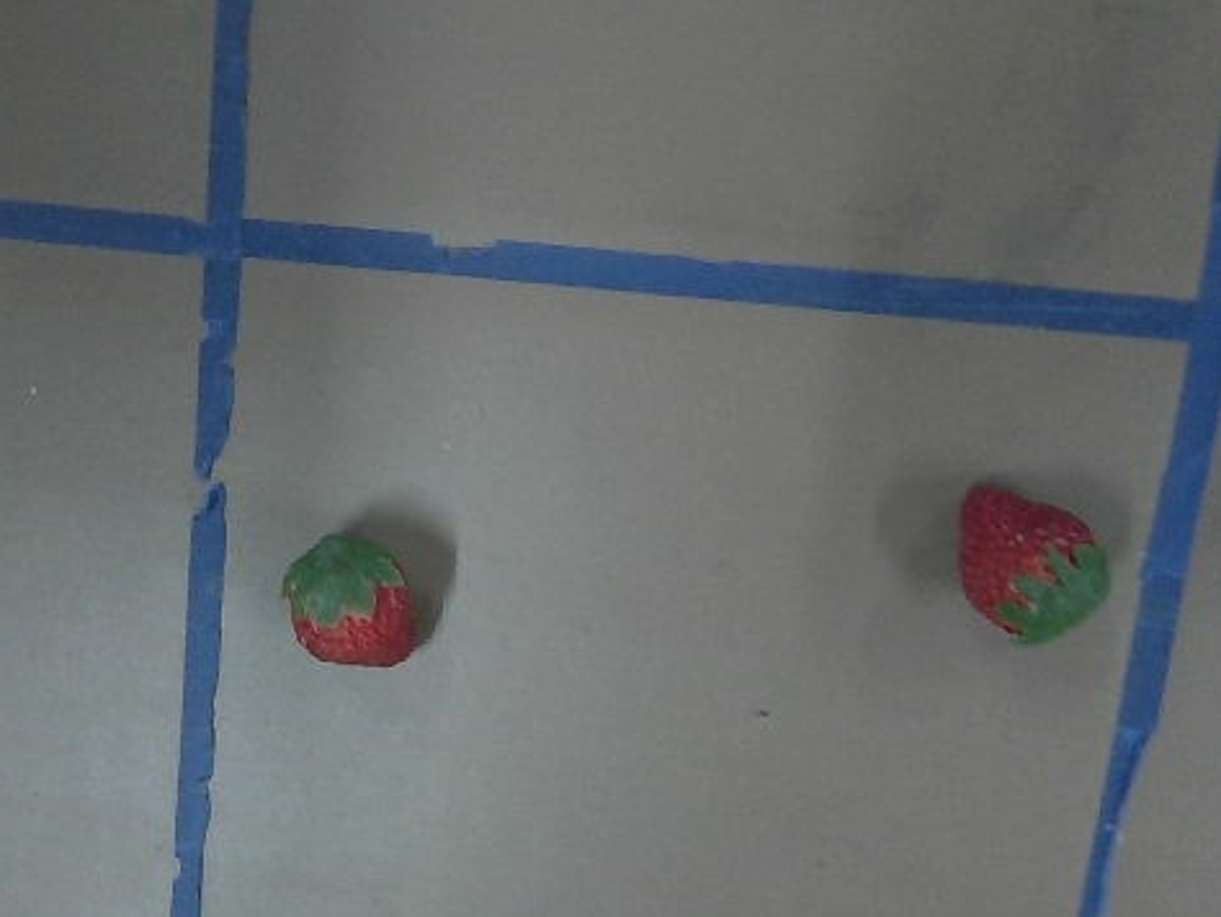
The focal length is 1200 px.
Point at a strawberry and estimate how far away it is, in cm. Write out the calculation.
Location: (1031, 560)
Edges: (997, 623), (1054, 508)
Span in pixels = sqrt((1054 - 997)^2 + (623 - 508)^2) = 128 px
True span ≈ 3.0 cm
Depth = focal length * true span / span in pixels = 1200 * 3.0 / 128 = 28.1 cm
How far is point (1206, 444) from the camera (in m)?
0.29
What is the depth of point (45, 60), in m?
0.31
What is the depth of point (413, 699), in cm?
32.4
